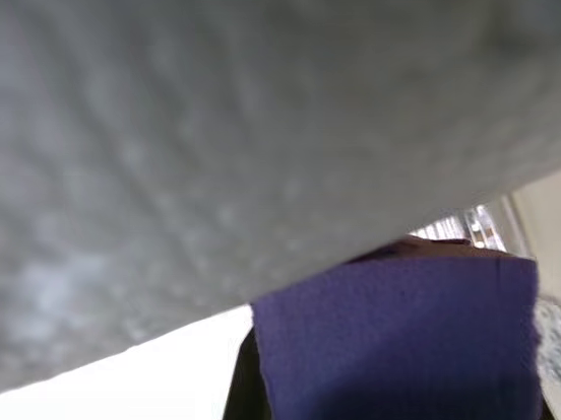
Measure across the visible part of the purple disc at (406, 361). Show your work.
True size ≈ 4.2 cm
Opposite edges: (260, 361), (535, 361)
Size in the image = 535 − 260 = 275 px
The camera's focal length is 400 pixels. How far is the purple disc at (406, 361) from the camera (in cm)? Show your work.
Distance = focal length × true size / size in the image = 400 × 4.2 / 275 = 6.1 cm
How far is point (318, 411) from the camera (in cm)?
6.2
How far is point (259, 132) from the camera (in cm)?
4.1
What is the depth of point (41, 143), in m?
0.04
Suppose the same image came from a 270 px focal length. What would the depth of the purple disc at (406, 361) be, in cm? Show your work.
Distance = focal length × true size / size in the image = 270 × 4.2 / 275 = 4.1 cm
